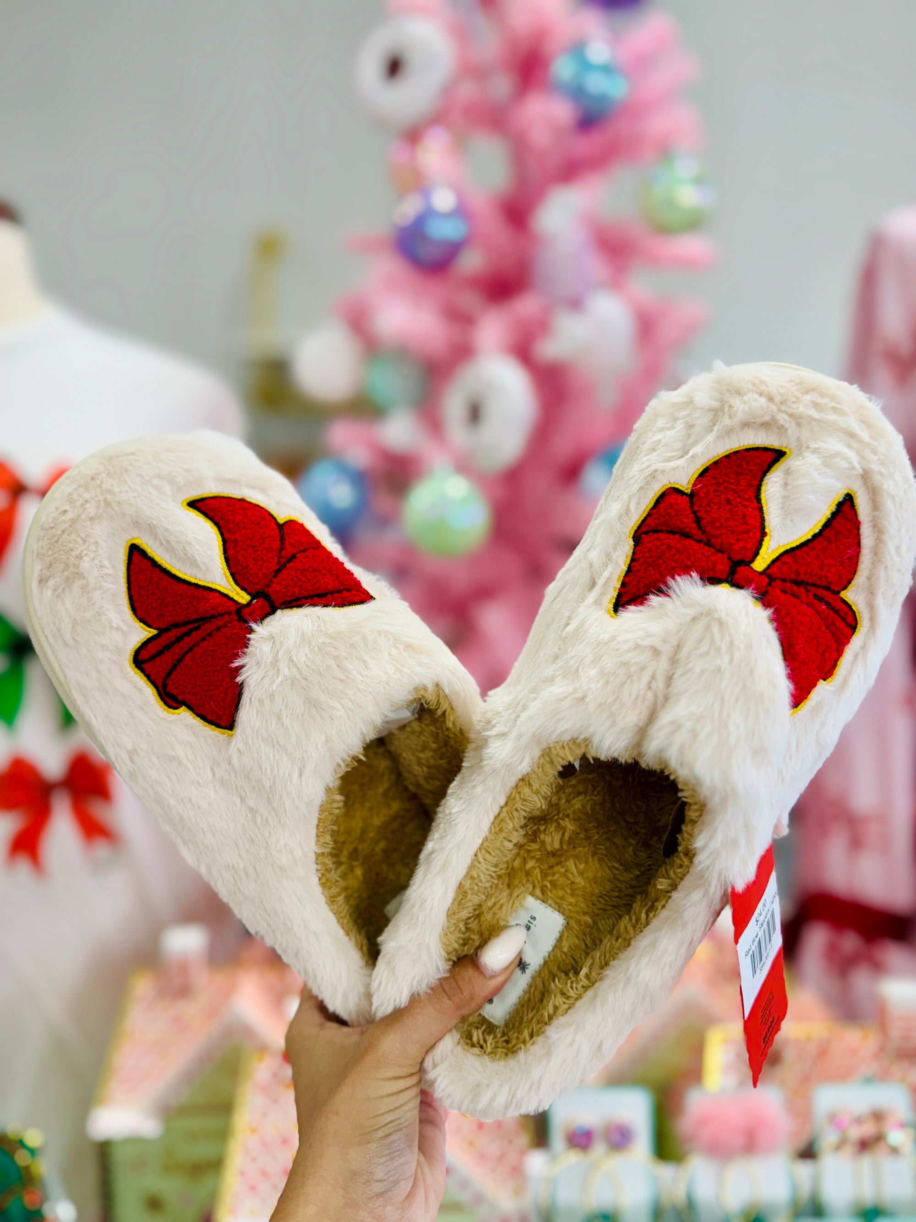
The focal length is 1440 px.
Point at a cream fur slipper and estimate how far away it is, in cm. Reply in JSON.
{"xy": [249, 692], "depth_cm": 54.7}
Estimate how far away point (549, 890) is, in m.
0.577
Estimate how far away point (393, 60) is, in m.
1.051
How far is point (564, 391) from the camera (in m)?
1.145
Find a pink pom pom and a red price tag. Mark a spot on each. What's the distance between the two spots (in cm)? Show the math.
Pink pom pom: at (734, 1124), depth ~ 78.6 cm
Red price tag: at (760, 962), depth ~ 54.0 cm
Difference across the image ~ 15.3 cm
Depth difference = 78.6 - 54.0 = 24.6 cm
Total distance = sqrt(difference across the image**2 + depth difference**2) = sqrt(15.3**2 + 24.6**2) = 29.0 cm
